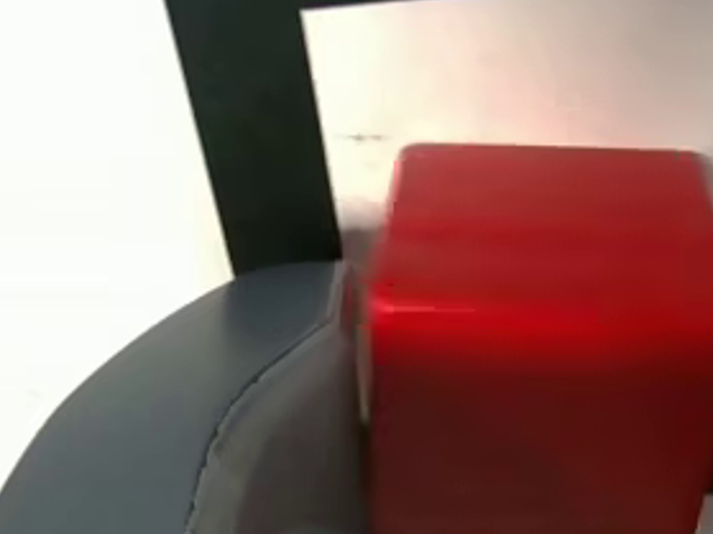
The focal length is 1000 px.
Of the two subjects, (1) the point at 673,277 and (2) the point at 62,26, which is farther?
(2) the point at 62,26

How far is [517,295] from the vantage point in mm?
110

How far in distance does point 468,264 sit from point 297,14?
1.70 inches

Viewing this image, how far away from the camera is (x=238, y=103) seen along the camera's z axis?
0.142 meters

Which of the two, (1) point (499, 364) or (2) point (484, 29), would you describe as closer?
(1) point (499, 364)

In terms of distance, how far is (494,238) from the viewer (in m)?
0.119

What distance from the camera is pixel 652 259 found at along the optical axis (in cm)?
11.5

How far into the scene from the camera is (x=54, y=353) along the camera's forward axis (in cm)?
17.1

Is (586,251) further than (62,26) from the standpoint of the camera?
No

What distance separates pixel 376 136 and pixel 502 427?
0.048 m

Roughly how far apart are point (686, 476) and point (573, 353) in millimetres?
21

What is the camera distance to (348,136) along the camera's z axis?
142 millimetres

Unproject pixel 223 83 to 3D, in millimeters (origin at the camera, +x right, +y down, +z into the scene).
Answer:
(-18, -25, 141)

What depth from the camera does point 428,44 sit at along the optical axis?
134 mm

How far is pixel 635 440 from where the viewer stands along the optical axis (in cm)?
11.1

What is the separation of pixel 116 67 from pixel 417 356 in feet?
0.208

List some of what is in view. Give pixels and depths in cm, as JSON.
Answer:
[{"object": "red cube", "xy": [555, 351], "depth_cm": 10.8}]

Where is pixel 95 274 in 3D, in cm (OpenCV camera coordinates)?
(-4.2, 0.1, 16.1)
